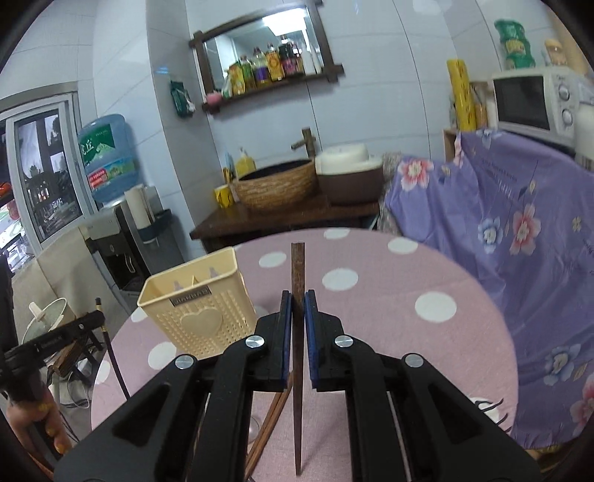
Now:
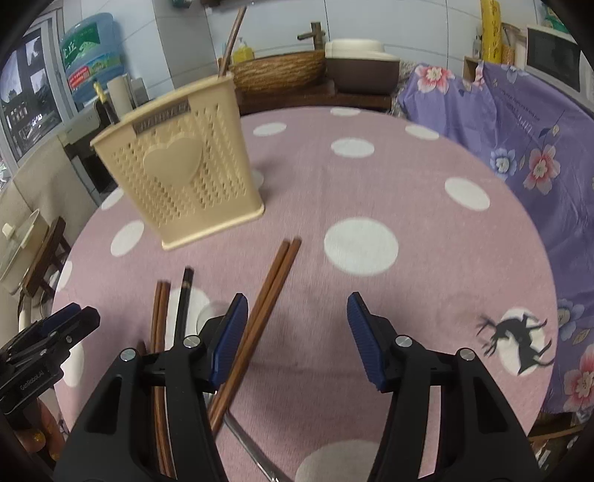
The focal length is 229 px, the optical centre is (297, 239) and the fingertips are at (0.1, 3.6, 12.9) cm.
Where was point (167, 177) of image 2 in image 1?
[198, 331]
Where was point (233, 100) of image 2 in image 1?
[239, 284]
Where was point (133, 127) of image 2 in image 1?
[170, 301]
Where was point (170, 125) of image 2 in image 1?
[198, 301]
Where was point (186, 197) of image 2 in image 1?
[212, 342]
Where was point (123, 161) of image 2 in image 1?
[164, 320]
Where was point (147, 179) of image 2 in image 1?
[184, 332]
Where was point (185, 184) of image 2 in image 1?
[211, 335]
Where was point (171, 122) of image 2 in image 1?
[198, 300]
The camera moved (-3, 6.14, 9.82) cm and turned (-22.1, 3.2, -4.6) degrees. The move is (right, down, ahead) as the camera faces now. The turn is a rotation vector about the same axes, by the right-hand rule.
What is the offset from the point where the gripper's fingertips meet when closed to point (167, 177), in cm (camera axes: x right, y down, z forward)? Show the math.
Match in image 1: (198, 331)
Lens distortion: too large to triangulate
Depth ≈ 18.2 cm
Right of the camera ≈ -12.0 cm
Down from the camera ≈ -5.7 cm
Offset = (right, down, depth) − fingertips = (-12.0, -5.7, 18.2) − (0.1, 3.6, 12.9) = (-12.1, -9.3, 5.3) cm
Between the fingers? no
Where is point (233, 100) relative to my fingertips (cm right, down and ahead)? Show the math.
Match in image 1: (239, 284)
Lens distortion: too large to triangulate
Depth ≈ 15.8 cm
Right of the camera ≈ -5.3 cm
Down from the camera ≈ -11.5 cm
Offset = (right, down, depth) − fingertips = (-5.3, -11.5, 15.8) − (0.1, 3.6, 12.9) = (-5.4, -15.1, 2.9) cm
Between the fingers? no
